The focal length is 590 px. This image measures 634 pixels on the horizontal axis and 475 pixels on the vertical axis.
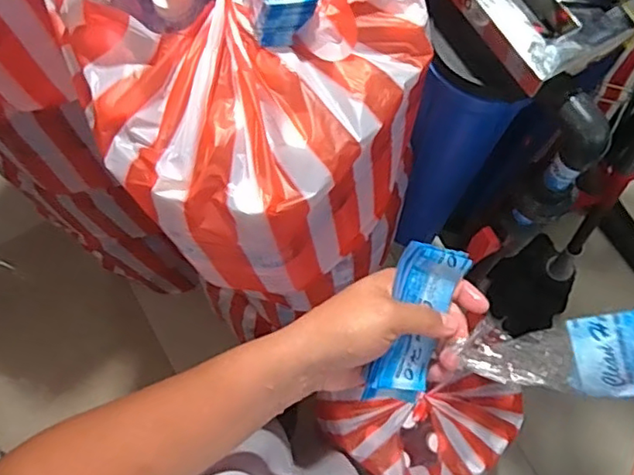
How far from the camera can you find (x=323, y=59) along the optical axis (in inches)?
18.12

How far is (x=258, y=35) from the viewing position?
1.497 feet

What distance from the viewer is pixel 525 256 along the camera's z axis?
145.9 cm

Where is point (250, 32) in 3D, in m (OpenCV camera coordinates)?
(-0.053, -0.162, 0.466)

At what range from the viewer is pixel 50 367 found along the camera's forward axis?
167.0 centimetres

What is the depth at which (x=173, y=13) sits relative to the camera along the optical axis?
1.577 feet

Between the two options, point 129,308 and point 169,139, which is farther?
point 129,308

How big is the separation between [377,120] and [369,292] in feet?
0.504

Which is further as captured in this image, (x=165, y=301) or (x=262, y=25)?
(x=165, y=301)

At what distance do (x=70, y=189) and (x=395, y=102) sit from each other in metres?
0.571

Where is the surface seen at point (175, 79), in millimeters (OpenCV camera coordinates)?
(-107, -120, 448)

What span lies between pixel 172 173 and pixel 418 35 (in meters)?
0.222

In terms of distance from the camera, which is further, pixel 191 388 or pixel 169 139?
pixel 169 139

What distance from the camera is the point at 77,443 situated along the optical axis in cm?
37.9

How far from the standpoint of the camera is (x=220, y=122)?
1.437 ft

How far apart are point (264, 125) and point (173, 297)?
3.740ft

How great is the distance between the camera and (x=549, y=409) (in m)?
1.392

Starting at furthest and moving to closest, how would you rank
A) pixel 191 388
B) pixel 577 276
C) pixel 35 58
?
pixel 577 276
pixel 35 58
pixel 191 388

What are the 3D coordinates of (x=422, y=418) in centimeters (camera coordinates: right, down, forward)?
(17.0, 29.3, 94.2)

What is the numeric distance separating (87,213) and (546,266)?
1033 mm

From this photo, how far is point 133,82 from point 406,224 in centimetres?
49.0

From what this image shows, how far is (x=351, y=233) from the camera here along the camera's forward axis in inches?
23.76

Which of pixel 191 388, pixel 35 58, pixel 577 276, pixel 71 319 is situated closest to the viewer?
pixel 191 388
